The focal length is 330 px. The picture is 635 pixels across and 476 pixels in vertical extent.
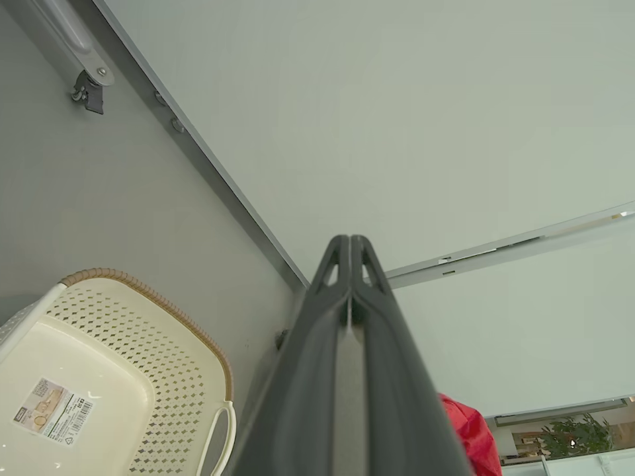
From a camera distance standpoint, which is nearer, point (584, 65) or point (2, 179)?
point (2, 179)

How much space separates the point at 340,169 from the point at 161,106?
1.460 ft

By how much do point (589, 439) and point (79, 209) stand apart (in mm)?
5172

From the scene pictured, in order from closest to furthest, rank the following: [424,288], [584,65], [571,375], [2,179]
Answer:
[2,179] → [584,65] → [424,288] → [571,375]

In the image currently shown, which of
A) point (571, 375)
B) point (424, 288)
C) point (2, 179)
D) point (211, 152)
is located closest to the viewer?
point (2, 179)

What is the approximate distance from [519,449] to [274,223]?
186.15 inches

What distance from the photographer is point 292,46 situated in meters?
0.594

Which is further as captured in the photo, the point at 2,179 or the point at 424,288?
the point at 424,288

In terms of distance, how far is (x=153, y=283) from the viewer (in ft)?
2.036

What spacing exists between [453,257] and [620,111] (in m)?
0.482

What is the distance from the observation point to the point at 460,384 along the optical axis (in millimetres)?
1240

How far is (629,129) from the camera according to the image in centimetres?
58.7

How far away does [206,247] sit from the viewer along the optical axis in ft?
2.525

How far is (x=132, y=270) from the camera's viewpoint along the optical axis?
590 mm

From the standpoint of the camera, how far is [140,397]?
0.532m

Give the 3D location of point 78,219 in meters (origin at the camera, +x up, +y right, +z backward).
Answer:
(0.030, -0.382, -0.533)

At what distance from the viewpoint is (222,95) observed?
2.200ft

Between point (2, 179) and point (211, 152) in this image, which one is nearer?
point (2, 179)

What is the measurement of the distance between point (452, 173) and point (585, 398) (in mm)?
1185

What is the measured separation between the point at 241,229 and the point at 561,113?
2.596 ft

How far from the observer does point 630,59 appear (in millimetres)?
511

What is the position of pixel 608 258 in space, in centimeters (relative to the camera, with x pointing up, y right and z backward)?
(-5.6, 76.6, -78.7)

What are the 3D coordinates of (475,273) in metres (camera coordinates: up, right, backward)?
(-0.101, 0.447, -0.892)
